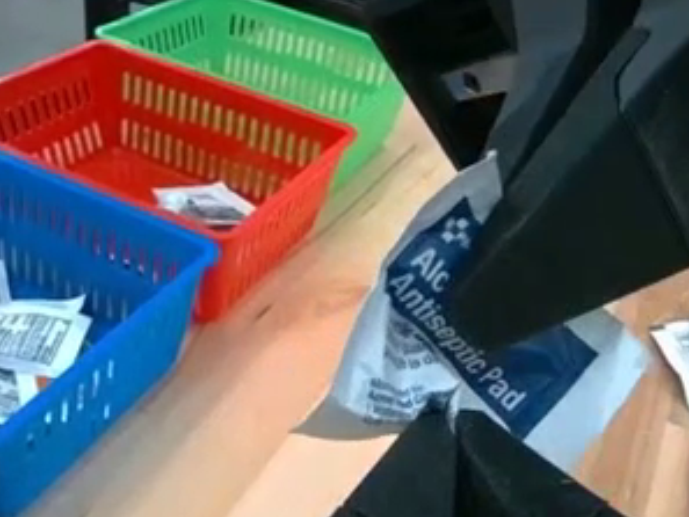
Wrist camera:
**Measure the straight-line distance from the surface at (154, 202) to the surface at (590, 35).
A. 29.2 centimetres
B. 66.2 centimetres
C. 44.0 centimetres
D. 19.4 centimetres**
A.

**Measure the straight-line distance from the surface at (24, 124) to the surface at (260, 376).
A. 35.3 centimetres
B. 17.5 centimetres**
B.

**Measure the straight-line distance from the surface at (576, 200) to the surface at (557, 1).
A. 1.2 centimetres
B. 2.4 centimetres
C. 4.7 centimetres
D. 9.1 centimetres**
C.

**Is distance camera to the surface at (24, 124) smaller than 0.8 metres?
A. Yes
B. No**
A.

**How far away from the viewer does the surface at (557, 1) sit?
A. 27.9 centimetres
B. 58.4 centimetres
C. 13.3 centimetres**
C.

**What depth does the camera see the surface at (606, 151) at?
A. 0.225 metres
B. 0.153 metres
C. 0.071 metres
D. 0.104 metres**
D.

